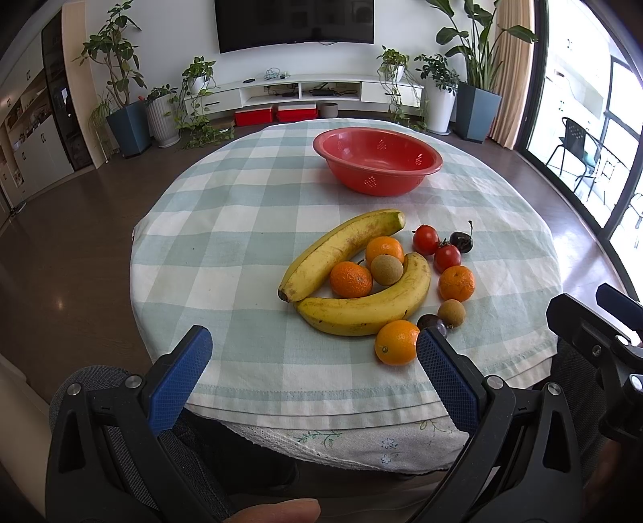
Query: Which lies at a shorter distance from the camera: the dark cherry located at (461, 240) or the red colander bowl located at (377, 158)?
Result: Pretty sure it's the dark cherry.
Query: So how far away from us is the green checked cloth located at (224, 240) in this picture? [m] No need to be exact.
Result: Roughly 0.29 metres.
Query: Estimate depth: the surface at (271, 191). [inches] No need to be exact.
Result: 14 inches or so.
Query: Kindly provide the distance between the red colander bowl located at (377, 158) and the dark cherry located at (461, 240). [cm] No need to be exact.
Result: 23 centimetres
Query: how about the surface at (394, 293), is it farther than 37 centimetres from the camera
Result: No
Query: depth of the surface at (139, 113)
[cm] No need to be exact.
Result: I'd say 158 centimetres.
